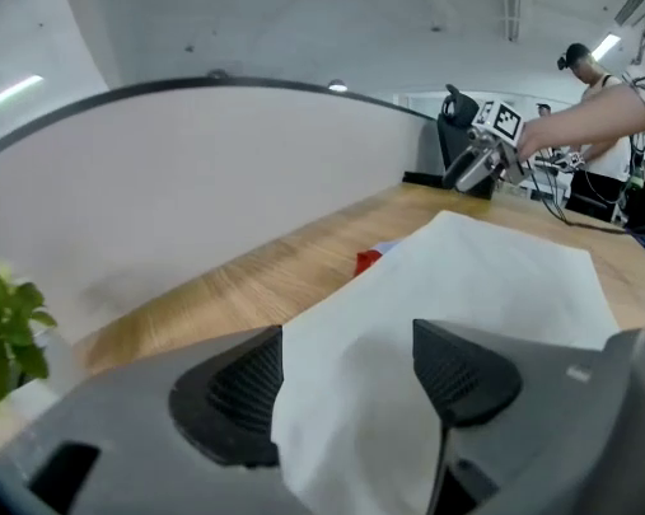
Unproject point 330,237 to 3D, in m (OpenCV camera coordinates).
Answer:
(0.013, -0.034, 0.319)

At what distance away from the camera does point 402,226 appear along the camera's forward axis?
32.5 centimetres

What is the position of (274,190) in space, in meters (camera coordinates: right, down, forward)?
(-0.079, -0.106, 0.292)

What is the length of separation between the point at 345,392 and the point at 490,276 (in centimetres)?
20.0

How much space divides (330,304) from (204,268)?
7.61 inches

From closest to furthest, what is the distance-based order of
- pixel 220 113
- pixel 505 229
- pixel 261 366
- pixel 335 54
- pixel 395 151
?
pixel 261 366 < pixel 220 113 < pixel 505 229 < pixel 395 151 < pixel 335 54

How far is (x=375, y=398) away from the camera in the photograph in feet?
0.37

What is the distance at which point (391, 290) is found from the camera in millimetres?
195

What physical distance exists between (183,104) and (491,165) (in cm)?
47.8

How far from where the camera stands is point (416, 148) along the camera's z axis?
0.60 metres

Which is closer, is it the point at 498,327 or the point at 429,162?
the point at 498,327

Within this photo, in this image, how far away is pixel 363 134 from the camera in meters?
0.38

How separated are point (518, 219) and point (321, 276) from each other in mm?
459

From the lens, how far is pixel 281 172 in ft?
0.94

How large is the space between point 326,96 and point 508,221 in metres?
0.46

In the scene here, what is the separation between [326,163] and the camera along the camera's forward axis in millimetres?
344

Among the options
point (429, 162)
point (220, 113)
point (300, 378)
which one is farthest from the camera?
point (429, 162)

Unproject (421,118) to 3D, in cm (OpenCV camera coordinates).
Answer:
(37.5, -52.9, 55.8)

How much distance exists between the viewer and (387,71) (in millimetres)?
3396

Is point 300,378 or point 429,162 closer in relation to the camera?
point 300,378

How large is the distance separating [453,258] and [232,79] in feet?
1.24

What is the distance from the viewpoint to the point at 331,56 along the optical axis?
3533 mm
